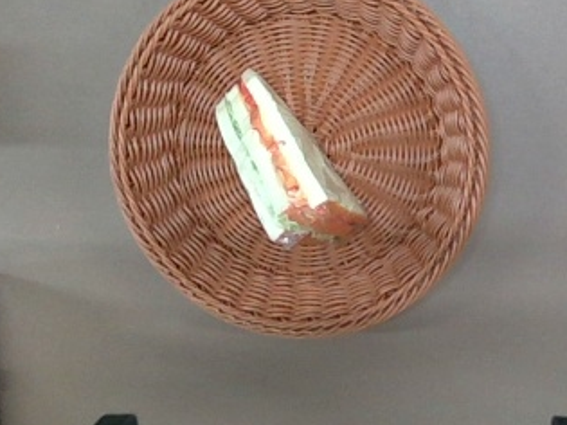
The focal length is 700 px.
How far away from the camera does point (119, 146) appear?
1.856 feet

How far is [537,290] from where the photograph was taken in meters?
0.580

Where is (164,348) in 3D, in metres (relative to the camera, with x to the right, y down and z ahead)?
(-0.103, 0.121, 0.652)

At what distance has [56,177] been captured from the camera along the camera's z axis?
0.640 metres

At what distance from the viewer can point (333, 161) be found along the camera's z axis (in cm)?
57.6

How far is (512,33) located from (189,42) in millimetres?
258

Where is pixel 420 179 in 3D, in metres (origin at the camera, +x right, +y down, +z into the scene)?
(0.113, -0.028, 0.568)

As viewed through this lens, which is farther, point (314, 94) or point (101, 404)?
point (101, 404)

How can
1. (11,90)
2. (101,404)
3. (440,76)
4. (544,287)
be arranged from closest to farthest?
(440,76) < (544,287) < (11,90) < (101,404)

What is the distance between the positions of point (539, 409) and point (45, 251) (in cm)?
45.9

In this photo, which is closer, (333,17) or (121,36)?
(333,17)

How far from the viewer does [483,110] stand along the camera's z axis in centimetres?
50.6

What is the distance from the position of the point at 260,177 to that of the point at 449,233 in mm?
155

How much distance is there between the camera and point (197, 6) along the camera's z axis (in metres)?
0.537

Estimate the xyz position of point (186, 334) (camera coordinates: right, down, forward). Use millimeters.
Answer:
(-83, 108, 645)

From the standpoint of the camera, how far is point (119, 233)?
2.096 feet

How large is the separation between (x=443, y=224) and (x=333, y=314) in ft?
0.378

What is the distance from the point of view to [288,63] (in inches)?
22.42

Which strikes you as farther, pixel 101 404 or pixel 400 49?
pixel 101 404

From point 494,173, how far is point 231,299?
0.791 feet

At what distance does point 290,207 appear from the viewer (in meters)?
0.476

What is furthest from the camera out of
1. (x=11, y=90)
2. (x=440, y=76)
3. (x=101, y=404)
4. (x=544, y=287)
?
(x=101, y=404)

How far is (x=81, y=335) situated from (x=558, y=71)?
476 millimetres
